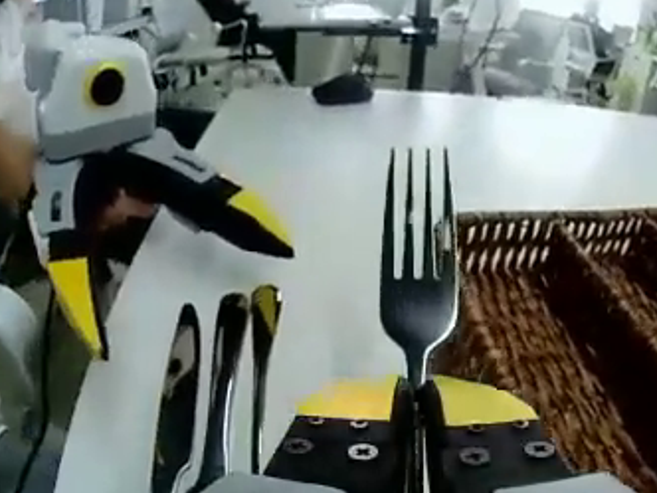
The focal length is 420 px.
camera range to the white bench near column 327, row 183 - 375 mm
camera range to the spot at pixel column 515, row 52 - 2547 mm
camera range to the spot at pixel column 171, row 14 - 3142 mm
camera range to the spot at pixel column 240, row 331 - 228 mm
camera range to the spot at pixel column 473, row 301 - 175 mm
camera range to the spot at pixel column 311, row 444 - 81 mm
